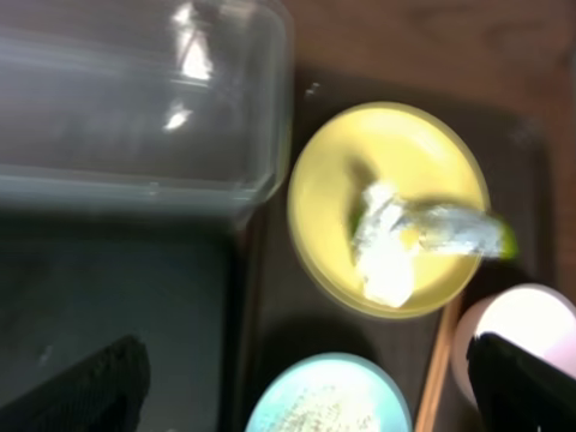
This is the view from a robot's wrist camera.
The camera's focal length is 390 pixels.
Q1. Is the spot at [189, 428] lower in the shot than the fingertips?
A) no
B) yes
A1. B

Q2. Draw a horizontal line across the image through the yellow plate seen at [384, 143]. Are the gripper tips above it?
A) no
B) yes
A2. A

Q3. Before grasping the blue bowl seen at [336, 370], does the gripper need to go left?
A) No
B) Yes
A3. A

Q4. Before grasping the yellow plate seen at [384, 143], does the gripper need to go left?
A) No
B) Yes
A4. A

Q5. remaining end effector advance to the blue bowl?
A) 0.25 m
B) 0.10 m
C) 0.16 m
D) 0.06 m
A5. C

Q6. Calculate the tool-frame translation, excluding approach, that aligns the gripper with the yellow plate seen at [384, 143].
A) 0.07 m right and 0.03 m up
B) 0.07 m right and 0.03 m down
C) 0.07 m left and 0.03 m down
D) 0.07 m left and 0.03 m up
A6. B

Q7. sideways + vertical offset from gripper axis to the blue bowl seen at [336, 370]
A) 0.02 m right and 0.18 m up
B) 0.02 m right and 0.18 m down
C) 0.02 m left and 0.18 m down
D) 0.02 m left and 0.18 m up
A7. B

